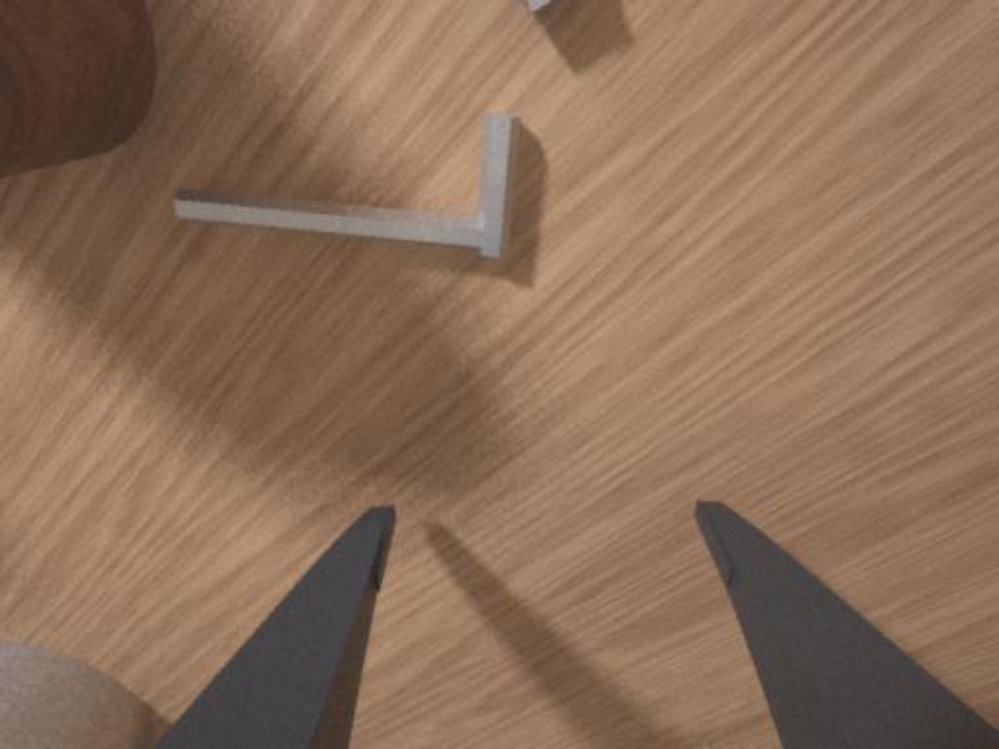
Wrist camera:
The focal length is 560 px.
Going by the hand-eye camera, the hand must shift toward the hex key up.
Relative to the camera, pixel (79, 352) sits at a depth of 14.6 cm.
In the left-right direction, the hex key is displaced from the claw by 3.7 cm left.
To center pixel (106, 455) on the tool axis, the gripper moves 12.6 cm left and 0.8 cm up.
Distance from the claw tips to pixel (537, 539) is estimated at 1.9 cm.
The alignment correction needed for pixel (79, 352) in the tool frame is 12.1 cm left and 4.2 cm up.
